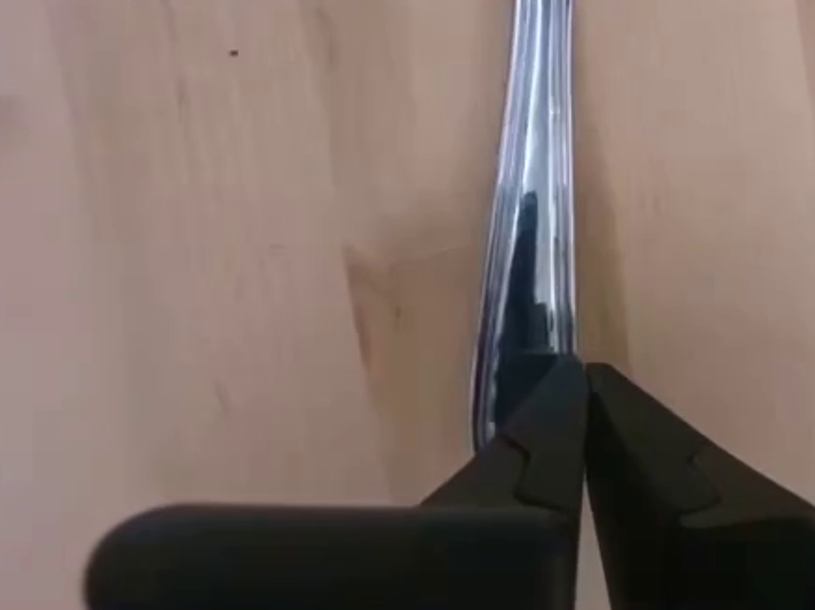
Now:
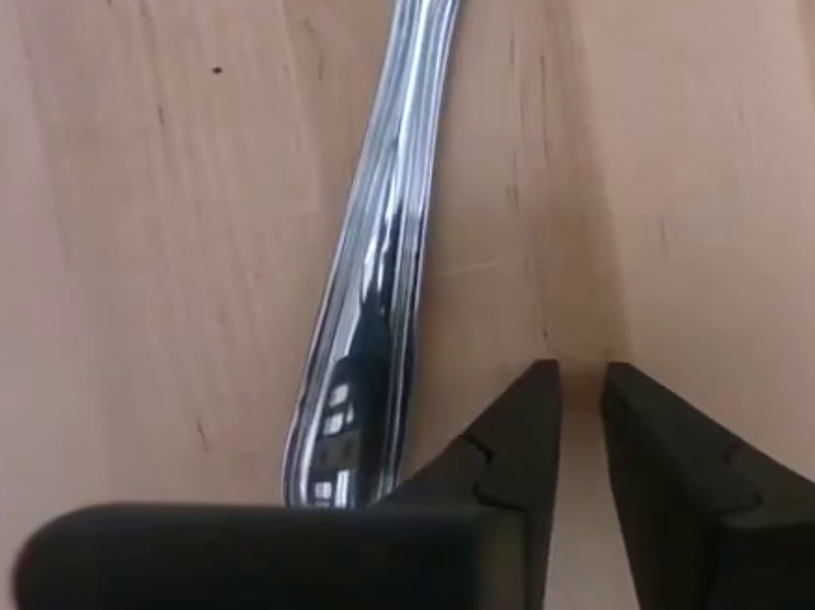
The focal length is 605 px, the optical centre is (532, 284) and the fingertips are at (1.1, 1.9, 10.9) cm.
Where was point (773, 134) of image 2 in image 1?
[769, 119]
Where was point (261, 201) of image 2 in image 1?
[276, 177]
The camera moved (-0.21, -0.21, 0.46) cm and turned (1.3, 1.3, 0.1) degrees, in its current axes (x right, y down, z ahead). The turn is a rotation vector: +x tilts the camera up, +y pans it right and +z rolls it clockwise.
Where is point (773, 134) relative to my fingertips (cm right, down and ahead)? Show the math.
Same point in image 1: (769, 119)
Lens distortion: small
Without the rotation = (769, 119) rotated by (-1.3, -1.3, -0.1) degrees = (752, 135)
Parallax in x = 752 - 773 = -21 px
Pixels from centre = 752 - 532 = 220 px
Depth = (focal length · move right - pixels from centre · move ahead) / parallax = (605 · (-0.21) - 220 · 0.46) / (-21) = (-127.05 - 101.2) / (-21) = -228.25 / (-21) = 10.9 cm
Right of the camera = (x - centre x) · depth / focal length = (773 - 532) · 10.9 / 605 = 4.3 cm
Down from the camera = (y - centre y) · depth / focal length = (134 - 284) · 10.9 / 605 = -2.7 cm
Offset = (right, down, depth) - fingertips = (4.3, -2.7, 10.9) - (1.1, 1.9, 10.9) = (3.2, -4.6, 0.0) cm
Would closing now pinch that exact spot? no
